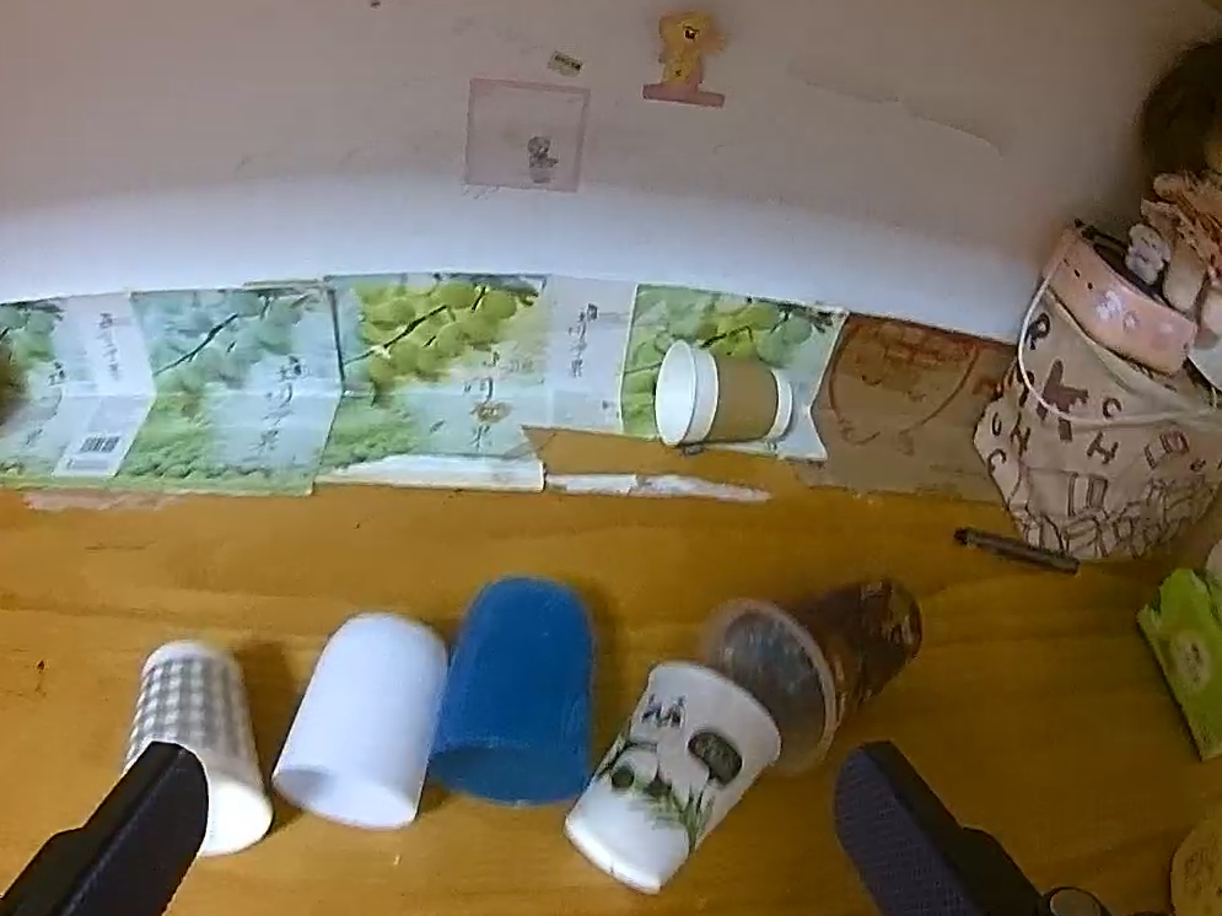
Which side of the frame, left or right, would you cut away to lose the plain white cup at column 364, row 721 while keeping the brown lidded cup at column 827, row 666? Answer: Left
If the plain white cup at column 364, row 721 were shoved to the right across the picture, would it head toward the edge or the middle? Answer: The middle
Which would a lidar pulse from the camera bounce back from sooner: the brown lidded cup at column 827, row 666 or the brown paper cup at column 721, row 395? Answer: The brown lidded cup
Pushing the brown lidded cup at column 827, row 666 rightward: does that bring it nearer the image centre? Answer: No
Assuming x increases rightward, does the printed fabric basket at column 1115, row 451 have a smaller x-coordinate than the image's centre pixel? Answer: No
